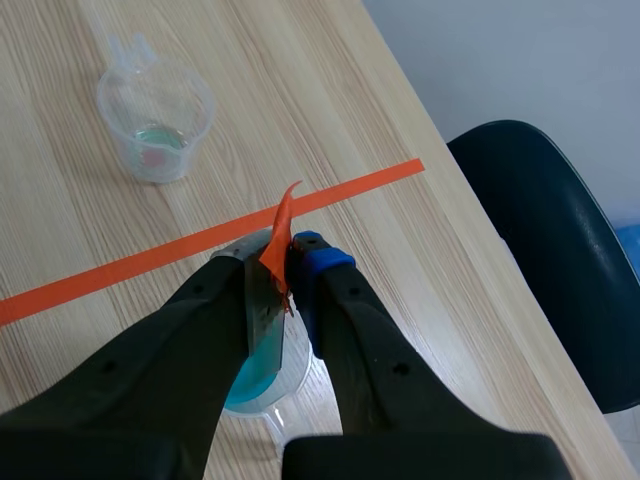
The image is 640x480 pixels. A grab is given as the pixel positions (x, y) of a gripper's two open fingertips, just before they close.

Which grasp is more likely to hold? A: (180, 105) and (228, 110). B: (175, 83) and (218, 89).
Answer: A

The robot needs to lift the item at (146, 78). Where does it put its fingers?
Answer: [[130, 123], [225, 120]]

